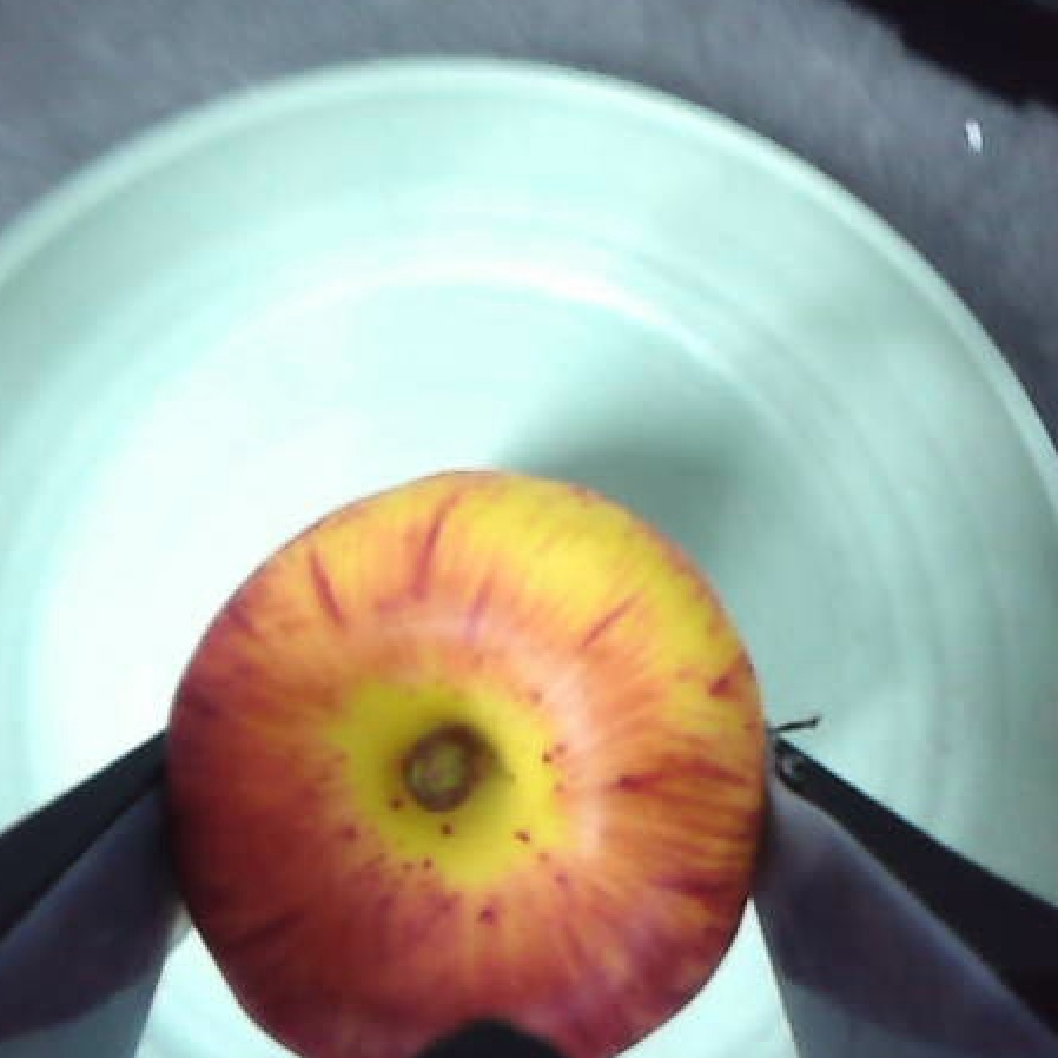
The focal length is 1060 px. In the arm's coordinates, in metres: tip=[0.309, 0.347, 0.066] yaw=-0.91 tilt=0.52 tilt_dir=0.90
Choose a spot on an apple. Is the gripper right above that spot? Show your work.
Apple: at (467, 776)
Where the gripper would land: (472, 753)
Error right in the picture ≈ 0.003 m
Error up in the picture ≈ -0.001 m
Picture right, in the arm's axes = (cos(yaw), sin(yaw)) = (cos(-0.91), sin(-0.91)) = (0.614, -0.790)
Picture up, in the arm's axes = (-sin(yaw), cos(yaw)) = (0.790, 0.614)
Move = error right * picture right + error up * picture up = 0.003 * (0.614, -0.790) + (-0.001) * (0.790, 0.614) = (0.001, -0.003) m
New position = tip + move = (0.309, 0.347) + (0.001, -0.003) = (0.310, 0.344) m
Distance to move = sqrt(0.001^2 + (-0.003)^2) = 0.003 m
Lined up (within 0.02 m)? 0.003 < 0.02, so yes
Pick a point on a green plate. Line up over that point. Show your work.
Green plate: at (408, 293)
Where the gripper would land: (472, 753)
Error right in the picture ≈ -0.017 m
Error up in the picture ≈ 0.076 m
Picture right, in the arm's axes = (cos(yaw), sin(yaw)) = (cos(-0.91), sin(-0.91)) = (0.614, -0.790)
Picture up, in the arm's axes = (-sin(yaw), cos(yaw)) = (0.790, 0.614)
Move = error right * picture right + error up * picture up = -0.017 * (0.614, -0.790) + 0.076 * (0.790, 0.614) = (0.050, 0.060) m
New position = tip + move = (0.309, 0.347) + (0.050, 0.060) = (0.359, 0.407) m
Distance to move = sqrt(0.050^2 + 0.060^2) = 0.078 m
Lined up before moving (within 0.02 m)? 0.078 >= 0.02, so no
